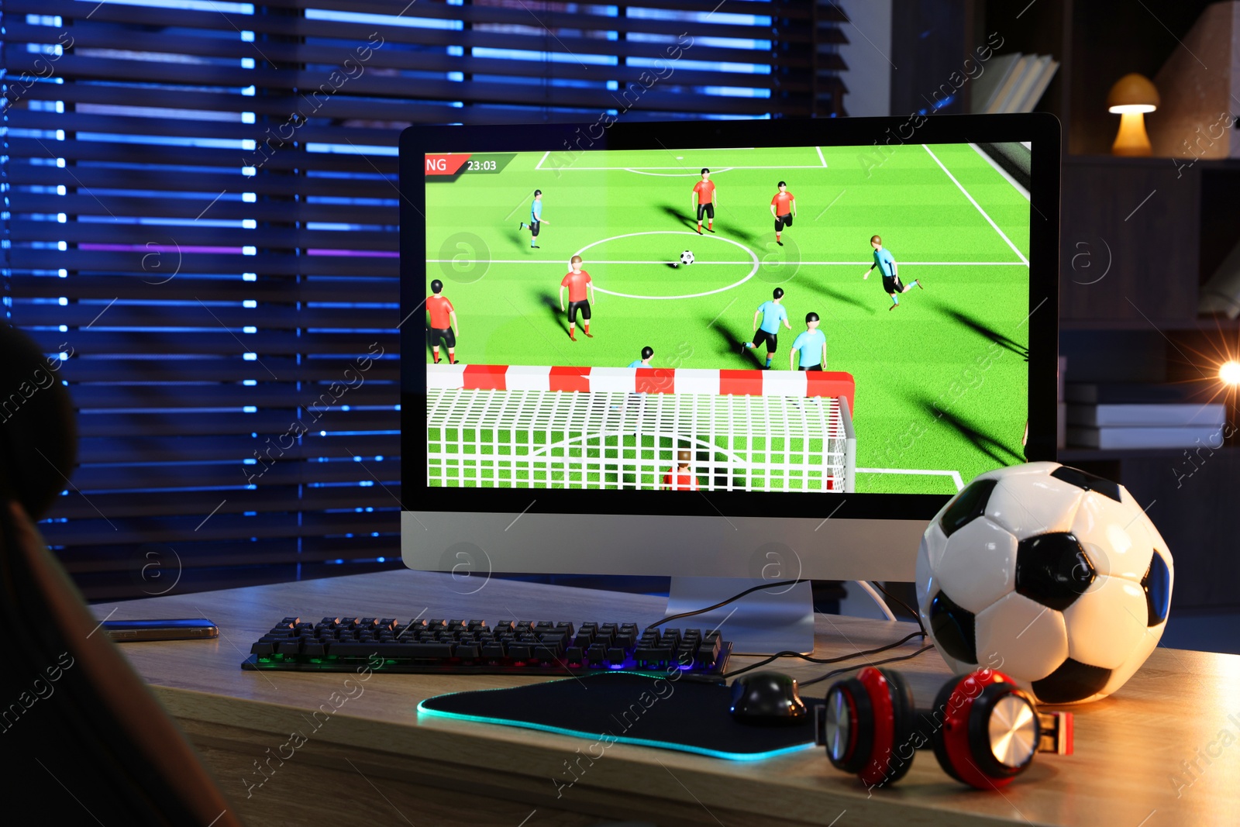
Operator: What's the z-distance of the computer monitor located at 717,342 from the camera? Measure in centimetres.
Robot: The depth is 159.3cm.
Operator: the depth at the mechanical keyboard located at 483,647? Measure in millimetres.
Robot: It's about 1418mm away.
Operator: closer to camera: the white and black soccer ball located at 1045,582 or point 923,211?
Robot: The white and black soccer ball located at 1045,582 is closest.
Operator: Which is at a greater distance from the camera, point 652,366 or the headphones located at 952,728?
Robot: Point 652,366 is farther.
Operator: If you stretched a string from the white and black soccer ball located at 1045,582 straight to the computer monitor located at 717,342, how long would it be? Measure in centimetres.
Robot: Close to 44.6cm.
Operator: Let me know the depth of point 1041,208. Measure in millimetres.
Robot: Around 1538mm.
